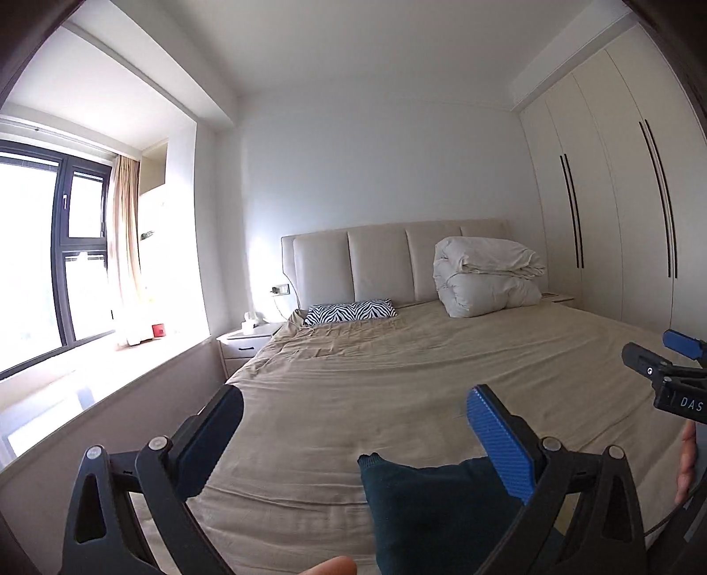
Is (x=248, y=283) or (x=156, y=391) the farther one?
(x=248, y=283)

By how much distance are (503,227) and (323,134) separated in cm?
175.2

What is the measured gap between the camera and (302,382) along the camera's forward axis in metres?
0.84

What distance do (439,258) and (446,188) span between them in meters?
0.77

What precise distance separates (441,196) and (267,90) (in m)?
1.97

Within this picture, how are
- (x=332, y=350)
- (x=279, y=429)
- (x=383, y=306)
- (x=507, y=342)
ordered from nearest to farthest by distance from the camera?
(x=279, y=429) < (x=507, y=342) < (x=332, y=350) < (x=383, y=306)

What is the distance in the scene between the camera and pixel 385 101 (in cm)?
191.1

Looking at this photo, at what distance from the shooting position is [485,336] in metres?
1.05

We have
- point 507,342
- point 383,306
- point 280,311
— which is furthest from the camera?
point 280,311

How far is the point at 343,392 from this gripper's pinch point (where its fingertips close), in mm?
666

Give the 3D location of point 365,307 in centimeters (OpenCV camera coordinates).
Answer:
(7.9, 1.7, 177.5)

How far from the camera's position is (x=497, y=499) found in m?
0.26

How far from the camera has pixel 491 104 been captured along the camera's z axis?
1.83 meters

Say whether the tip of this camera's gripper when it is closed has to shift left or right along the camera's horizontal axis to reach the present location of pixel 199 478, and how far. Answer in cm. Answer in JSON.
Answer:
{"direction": "left", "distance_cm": 4.9}

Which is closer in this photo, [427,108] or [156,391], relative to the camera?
[156,391]

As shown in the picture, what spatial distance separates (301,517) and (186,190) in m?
2.33

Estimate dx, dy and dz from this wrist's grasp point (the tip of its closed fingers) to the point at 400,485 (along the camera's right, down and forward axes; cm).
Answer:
(6.6, 22.0, 18.5)

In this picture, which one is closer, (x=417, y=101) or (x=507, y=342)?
(x=507, y=342)

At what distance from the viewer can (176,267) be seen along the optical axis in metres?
1.90

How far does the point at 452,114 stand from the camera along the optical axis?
1898 mm

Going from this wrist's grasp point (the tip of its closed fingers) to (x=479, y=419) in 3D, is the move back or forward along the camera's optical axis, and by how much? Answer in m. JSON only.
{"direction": "back", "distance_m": 0.037}

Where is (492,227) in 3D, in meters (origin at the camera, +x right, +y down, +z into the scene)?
(1.167, -0.645, 1.989)

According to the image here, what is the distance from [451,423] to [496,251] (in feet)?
3.84

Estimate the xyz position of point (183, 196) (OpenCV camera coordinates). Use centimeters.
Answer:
(-141.2, -89.4, 178.8)

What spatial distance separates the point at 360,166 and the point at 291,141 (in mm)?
660

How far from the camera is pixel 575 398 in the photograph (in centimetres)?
46.8

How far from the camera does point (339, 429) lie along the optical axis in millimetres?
566
